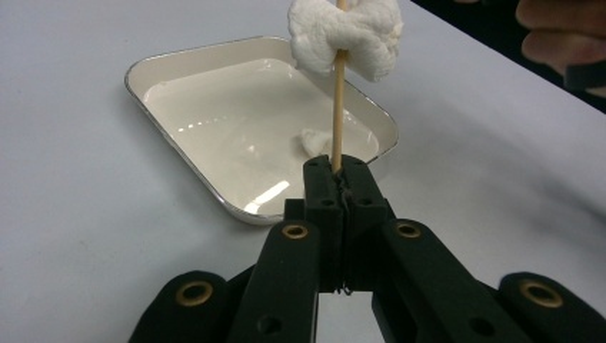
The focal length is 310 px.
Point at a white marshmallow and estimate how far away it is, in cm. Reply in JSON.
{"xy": [360, 30], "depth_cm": 10.3}
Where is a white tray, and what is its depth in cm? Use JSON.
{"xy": [226, 96], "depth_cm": 23.0}
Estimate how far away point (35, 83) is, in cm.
19.4
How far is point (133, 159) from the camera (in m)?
0.18
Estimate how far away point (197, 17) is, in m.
0.30
